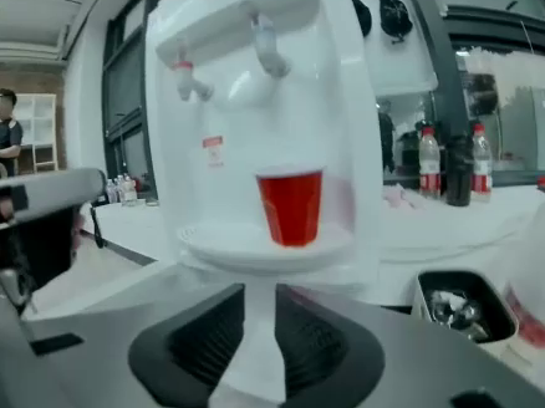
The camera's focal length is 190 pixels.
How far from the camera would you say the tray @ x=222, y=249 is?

7.8 inches.

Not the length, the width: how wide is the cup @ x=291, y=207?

2.0 inches.

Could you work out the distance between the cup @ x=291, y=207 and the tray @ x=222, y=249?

3.7 inches.

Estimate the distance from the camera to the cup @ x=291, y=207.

6.3 inches.

